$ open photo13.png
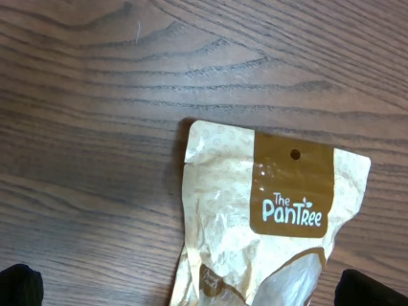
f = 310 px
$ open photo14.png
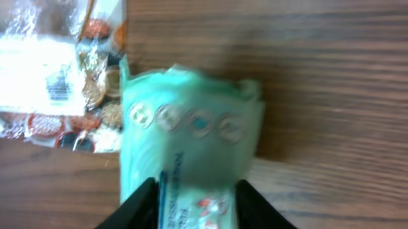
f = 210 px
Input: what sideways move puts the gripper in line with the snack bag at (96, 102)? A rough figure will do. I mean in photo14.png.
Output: 6 centimeters left
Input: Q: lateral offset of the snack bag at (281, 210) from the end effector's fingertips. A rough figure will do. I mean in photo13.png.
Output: 6 centimeters right
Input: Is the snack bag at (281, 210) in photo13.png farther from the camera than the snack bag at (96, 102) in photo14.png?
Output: yes
